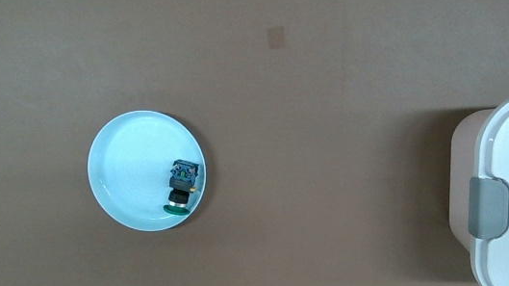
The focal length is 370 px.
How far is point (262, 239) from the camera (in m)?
0.58
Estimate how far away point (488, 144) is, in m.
0.38
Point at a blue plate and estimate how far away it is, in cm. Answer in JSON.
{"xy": [121, 177], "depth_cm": 58.5}
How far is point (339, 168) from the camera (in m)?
0.55
